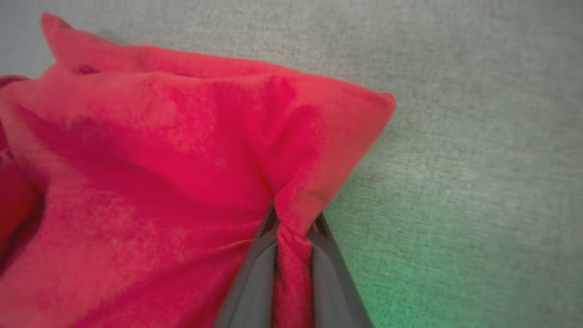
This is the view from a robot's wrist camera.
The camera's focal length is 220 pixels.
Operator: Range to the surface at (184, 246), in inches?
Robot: 3.8 inches.
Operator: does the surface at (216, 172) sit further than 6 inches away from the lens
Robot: No.
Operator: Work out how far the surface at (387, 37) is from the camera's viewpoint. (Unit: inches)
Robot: 4.0 inches.
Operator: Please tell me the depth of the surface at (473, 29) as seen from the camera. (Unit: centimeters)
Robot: 9.3 centimeters.
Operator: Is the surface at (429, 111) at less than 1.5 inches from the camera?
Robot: No.
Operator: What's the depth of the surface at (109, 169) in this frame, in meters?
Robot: 0.106 meters.
